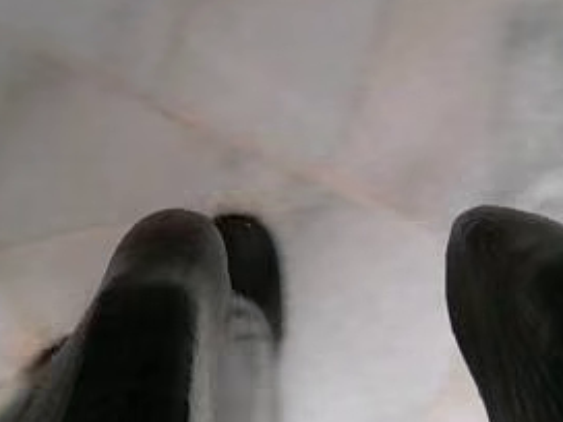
The distance between the camera and the spot at (557, 346) comes out to 7.1 centimetres.
The distance between the camera and the spot at (477, 104) comes out to 64.5 centimetres.
The distance between the camera and the spot at (388, 44) comes out to 64.5 centimetres.
The distance between the camera and the spot at (313, 222) comes out to 65.3 centimetres.
The distance between the camera and the spot at (516, 176) comes out to 64.7 centimetres.
The distance between the camera and the spot at (259, 238) comes out to 64.7 centimetres.
The distance from the camera to the spot at (354, 315) is 65.5 centimetres.
A straight line from the spot at (557, 346) to the spot at (516, 176) would be 59.8 centimetres long.
